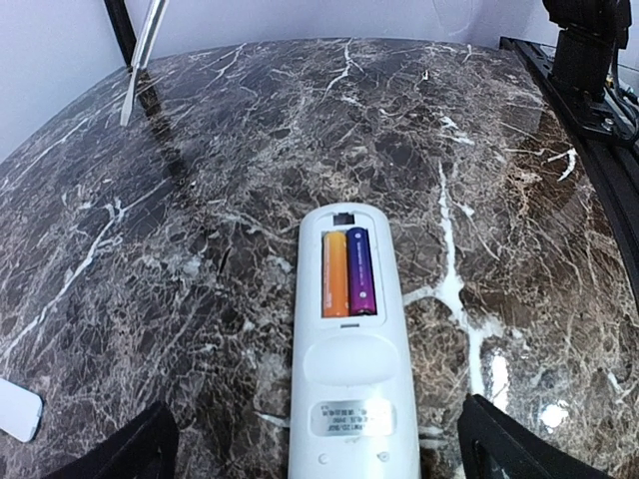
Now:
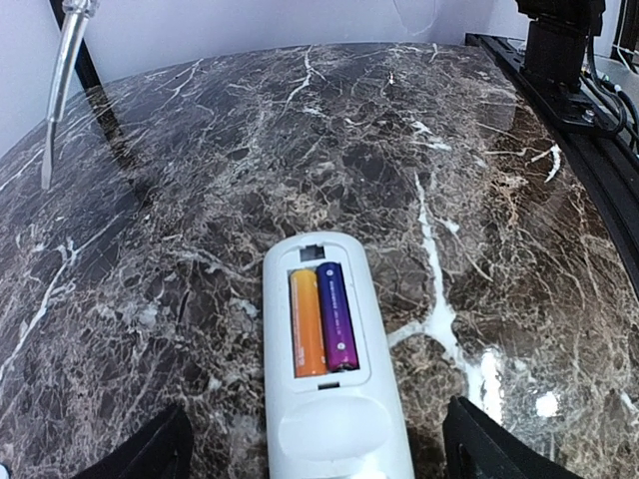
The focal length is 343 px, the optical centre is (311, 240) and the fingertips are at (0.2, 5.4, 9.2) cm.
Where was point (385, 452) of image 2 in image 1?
[393, 385]
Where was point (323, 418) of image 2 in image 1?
[343, 351]
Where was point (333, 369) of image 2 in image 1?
[355, 313]
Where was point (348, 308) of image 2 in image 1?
[371, 266]
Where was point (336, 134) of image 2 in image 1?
[371, 122]
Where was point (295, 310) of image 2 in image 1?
[326, 264]
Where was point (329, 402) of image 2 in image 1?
[349, 339]
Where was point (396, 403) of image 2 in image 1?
[406, 349]
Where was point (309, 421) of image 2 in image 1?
[330, 353]
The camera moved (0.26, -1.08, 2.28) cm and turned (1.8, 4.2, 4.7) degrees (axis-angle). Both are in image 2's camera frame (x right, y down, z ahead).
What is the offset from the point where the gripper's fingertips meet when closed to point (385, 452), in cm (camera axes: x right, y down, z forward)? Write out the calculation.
In image 1: (393, 385)
Lens distortion: too large to triangulate
Depth by eye ~ 8.3 cm
Right of the camera ~ 2.1 cm
Down from the camera ~ 6.0 cm
From the fingertips = (right, down, depth) - fingertips = (2.1, 6.0, 8.3) - (0.2, 5.4, 9.2) = (1.9, 0.6, -0.9) cm
Would closing now pinch that exact spot? yes
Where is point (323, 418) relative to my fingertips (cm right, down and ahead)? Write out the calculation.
In image 1: (343, 351)
Lens distortion: too large to triangulate
Depth by eye ~ 9.2 cm
Right of the camera ~ 0.4 cm
Down from the camera ~ 5.3 cm
From the fingertips = (right, down, depth) - fingertips = (0.4, 5.3, 9.2) - (0.2, 5.4, 9.2) = (0.2, -0.1, 0.0) cm
Would closing now pinch that exact spot? yes
